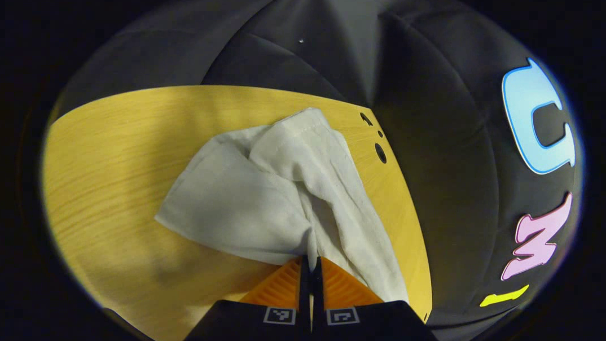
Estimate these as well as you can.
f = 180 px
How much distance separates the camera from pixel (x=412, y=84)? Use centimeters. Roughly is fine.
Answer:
about 36 centimeters
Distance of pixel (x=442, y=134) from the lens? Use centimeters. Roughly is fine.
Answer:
about 35 centimeters
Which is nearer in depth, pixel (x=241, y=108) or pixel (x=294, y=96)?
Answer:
pixel (x=241, y=108)
